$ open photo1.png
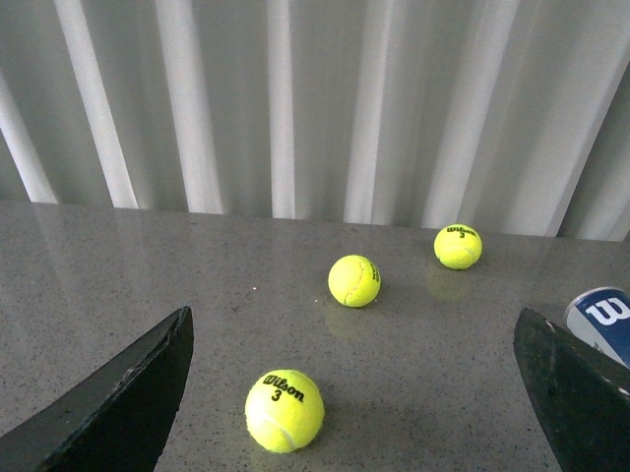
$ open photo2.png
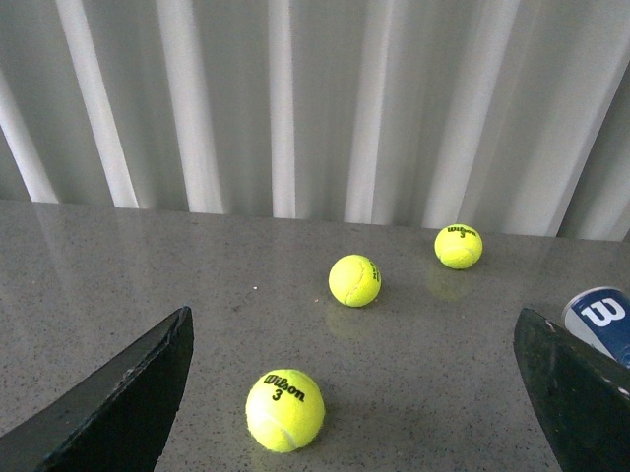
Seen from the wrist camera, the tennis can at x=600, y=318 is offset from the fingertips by 11.1 inches right.
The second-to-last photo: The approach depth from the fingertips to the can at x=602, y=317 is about 8.3 inches.
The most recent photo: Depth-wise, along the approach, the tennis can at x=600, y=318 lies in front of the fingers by 8.8 inches.
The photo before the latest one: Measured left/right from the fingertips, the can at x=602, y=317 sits 10.6 inches right.
